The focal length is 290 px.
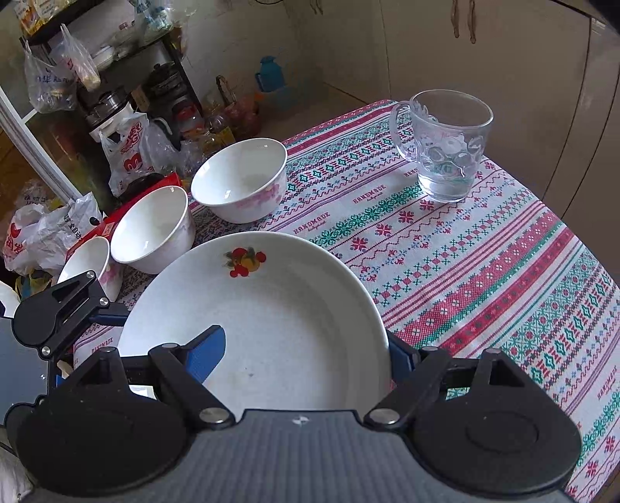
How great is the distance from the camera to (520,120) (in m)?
0.543

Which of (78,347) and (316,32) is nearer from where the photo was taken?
(78,347)

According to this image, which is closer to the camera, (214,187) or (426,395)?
(426,395)

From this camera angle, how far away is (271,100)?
4.527 feet

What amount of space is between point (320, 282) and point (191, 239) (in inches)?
8.10

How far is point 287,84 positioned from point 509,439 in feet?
5.668

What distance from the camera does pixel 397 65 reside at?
0.861 m

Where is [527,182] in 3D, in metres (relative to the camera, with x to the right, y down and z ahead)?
(0.681, -0.252, 0.644)

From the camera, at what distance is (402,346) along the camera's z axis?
0.109 m

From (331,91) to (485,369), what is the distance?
1.682 meters

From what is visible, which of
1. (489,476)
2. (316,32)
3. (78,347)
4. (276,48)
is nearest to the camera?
(489,476)

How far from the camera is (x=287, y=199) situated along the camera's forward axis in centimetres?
32.5

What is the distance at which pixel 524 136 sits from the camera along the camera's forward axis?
56.6 cm

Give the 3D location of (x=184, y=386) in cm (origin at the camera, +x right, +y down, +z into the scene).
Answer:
(-3.0, 3.1, 6.6)

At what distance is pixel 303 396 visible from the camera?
0.134 m

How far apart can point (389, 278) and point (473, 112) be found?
0.593 feet

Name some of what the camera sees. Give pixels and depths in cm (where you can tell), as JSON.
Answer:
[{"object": "plate", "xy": [271, 310], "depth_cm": 16.3}, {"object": "glass mug", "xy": [446, 147]}, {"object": "patterned tablecloth", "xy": [484, 271], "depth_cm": 21.8}]

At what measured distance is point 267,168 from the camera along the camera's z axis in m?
0.321
